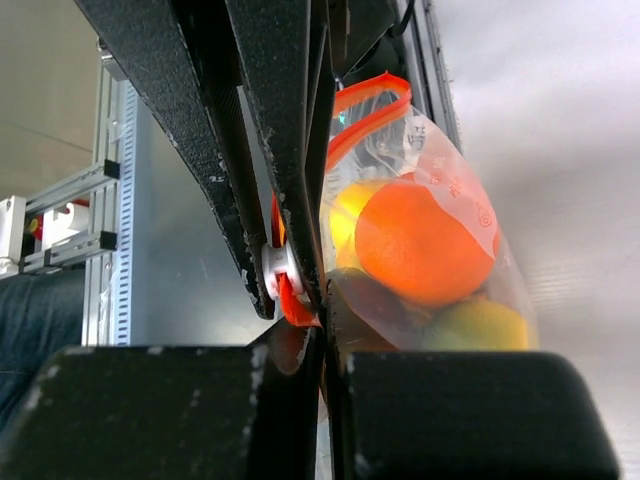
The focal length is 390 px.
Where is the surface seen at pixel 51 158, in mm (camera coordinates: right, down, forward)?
(-601, -183, 850)

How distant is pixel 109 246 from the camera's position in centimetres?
52.8

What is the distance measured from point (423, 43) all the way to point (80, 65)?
774 mm

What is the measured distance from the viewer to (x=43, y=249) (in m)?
0.617

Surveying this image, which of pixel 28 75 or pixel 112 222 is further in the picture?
pixel 28 75

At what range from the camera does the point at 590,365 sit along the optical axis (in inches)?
11.83

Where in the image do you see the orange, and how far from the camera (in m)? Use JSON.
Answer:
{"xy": [420, 241], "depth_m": 0.261}

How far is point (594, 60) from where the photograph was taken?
1.106ft

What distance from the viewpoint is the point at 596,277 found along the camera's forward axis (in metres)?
0.309

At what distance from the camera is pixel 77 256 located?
0.546 metres

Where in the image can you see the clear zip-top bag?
(445,150)

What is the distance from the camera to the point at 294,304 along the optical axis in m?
0.113

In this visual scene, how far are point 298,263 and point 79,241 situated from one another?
543 mm

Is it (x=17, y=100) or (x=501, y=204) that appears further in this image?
(x=17, y=100)

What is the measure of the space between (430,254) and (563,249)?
0.467 feet

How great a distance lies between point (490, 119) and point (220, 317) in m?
0.364

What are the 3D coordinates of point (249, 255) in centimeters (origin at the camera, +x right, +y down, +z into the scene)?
(-2.3, 0.4, 11.9)

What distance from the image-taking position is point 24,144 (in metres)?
0.835

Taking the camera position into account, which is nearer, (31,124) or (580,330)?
(580,330)
